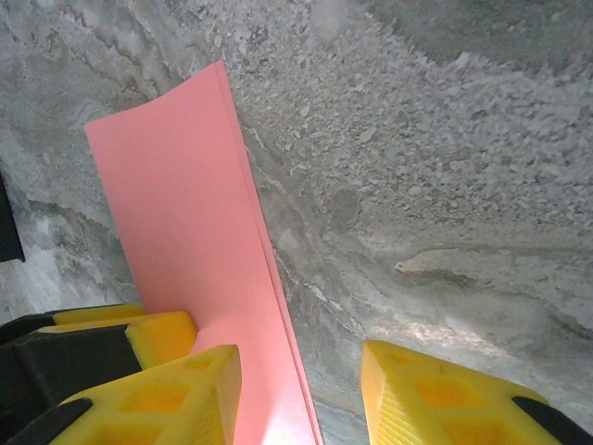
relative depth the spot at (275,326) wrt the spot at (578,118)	7.8 centimeters.
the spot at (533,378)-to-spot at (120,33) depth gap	7.5 centimeters.
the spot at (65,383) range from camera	13.3 centimeters.
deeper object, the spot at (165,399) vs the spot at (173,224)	The spot at (173,224).
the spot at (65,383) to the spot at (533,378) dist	15.4 centimeters.
